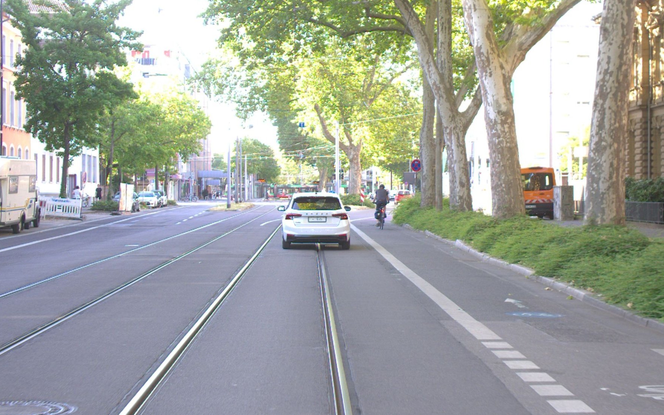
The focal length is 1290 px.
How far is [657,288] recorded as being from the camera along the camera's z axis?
15300 millimetres

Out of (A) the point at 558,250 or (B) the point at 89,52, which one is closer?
(A) the point at 558,250

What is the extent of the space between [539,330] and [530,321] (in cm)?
115

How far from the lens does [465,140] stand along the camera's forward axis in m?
43.7

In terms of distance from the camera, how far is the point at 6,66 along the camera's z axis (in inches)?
2829

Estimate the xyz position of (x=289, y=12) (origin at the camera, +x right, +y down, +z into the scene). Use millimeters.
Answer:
(-1981, -9122, 60623)

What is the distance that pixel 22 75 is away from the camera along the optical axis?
76.5 meters

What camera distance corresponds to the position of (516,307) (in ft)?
56.3

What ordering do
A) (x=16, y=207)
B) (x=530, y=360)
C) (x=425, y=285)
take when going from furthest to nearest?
(x=16, y=207) > (x=425, y=285) > (x=530, y=360)

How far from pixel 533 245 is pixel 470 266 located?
1.45 metres

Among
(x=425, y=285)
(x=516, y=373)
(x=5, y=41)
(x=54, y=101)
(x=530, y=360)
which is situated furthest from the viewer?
(x=5, y=41)

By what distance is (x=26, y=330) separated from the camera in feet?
45.3

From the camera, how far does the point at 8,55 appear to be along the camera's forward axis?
71930mm

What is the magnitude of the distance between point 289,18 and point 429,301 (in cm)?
3730

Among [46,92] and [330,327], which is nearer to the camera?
[330,327]

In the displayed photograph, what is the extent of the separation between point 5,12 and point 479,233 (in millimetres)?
45889

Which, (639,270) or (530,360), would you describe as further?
(639,270)

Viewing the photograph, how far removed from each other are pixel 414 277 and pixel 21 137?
5760cm

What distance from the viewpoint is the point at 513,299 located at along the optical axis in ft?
60.9

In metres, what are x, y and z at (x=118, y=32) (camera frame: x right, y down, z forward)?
(-11.33, -9.21, 68.07)

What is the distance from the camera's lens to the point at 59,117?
2757 inches

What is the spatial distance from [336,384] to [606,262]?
401 inches

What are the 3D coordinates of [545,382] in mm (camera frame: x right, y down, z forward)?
(1709, 1398, 10322)
